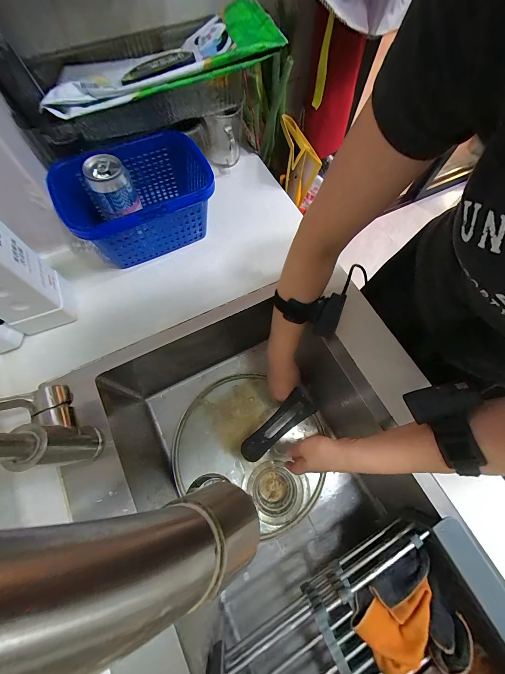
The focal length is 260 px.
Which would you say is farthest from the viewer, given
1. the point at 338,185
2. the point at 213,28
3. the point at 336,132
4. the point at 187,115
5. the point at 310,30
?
the point at 336,132

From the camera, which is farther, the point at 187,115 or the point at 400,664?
the point at 187,115

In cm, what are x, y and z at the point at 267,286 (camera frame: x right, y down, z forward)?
(2.6, -9.1, 47.3)

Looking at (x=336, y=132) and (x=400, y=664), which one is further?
(x=336, y=132)

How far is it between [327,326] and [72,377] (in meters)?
0.400

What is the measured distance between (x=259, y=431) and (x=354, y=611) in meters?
0.272

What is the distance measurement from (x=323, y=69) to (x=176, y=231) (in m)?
0.463

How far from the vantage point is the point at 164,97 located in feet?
1.262

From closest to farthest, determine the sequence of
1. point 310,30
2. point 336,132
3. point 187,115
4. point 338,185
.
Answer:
point 338,185
point 187,115
point 310,30
point 336,132

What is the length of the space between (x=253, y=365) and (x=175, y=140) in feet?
1.461

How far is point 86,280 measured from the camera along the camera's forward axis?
44.5cm

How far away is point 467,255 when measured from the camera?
0.242 meters

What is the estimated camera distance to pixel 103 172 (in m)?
0.386

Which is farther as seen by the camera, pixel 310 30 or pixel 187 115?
pixel 310 30

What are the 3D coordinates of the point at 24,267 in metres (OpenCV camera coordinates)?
(-0.285, -0.087, 0.330)

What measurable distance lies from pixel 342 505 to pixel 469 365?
353 millimetres

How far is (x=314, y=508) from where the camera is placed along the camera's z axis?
1.683ft

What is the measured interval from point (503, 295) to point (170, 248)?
1.519ft

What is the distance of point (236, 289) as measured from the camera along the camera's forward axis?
0.470 m

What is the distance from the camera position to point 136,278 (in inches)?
18.11

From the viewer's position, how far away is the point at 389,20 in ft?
1.575

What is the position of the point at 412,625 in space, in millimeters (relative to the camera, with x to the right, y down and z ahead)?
(211, 380, 348)

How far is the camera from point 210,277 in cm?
46.7
